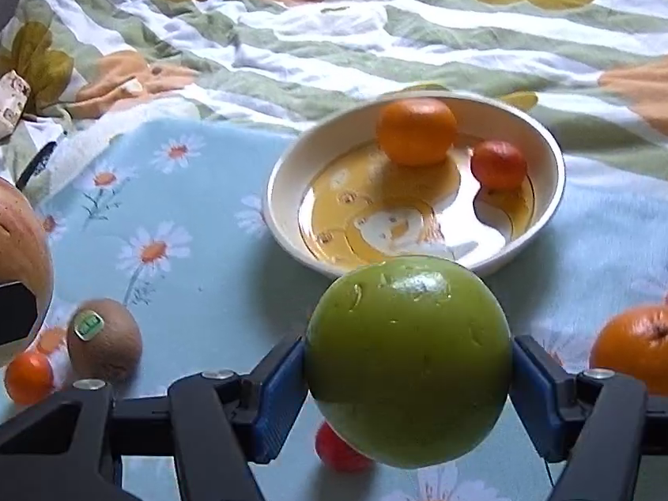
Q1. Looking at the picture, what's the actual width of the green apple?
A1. 46mm.

